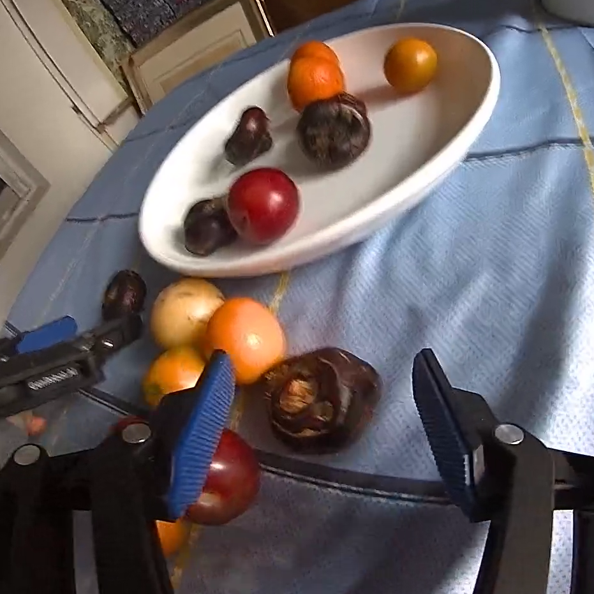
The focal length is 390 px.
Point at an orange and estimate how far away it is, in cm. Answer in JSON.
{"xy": [412, 60], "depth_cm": 23.1}
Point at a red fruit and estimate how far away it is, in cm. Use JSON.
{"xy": [263, 201], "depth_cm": 18.9}
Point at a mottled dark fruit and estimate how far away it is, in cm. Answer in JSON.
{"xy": [323, 395], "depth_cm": 13.2}
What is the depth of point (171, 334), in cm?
18.1
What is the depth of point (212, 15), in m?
1.042
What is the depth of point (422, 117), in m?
0.232
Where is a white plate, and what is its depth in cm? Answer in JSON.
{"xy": [423, 133], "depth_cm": 22.1}
